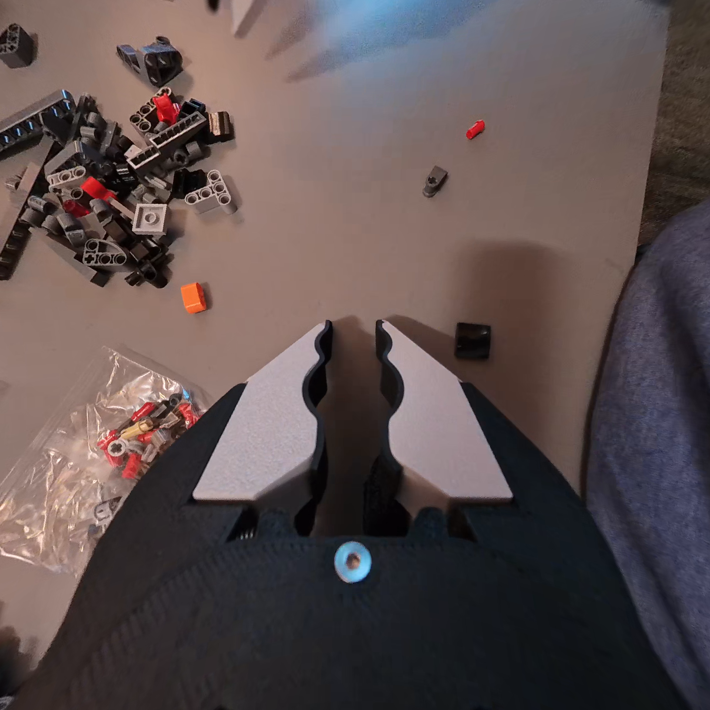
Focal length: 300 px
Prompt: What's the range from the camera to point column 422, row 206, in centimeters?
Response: It's about 16.8cm away.

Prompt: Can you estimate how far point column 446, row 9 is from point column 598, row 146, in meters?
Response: 0.133m

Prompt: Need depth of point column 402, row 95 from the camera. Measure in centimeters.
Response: About 18.1cm.

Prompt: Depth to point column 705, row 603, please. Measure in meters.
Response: Roughly 0.094m from the viewpoint.

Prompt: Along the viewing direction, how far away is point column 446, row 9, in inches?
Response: Estimated at 7.6in.

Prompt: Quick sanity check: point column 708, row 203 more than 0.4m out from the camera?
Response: Nope

